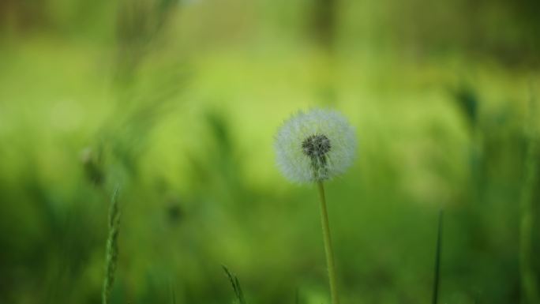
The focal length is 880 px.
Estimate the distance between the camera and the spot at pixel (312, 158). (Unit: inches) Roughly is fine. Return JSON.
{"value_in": 18}
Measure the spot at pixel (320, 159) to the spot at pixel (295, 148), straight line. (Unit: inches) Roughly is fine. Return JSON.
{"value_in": 1}
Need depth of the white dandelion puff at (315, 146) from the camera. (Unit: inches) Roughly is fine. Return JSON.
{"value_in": 19}
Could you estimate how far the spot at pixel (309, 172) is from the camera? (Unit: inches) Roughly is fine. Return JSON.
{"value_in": 18}
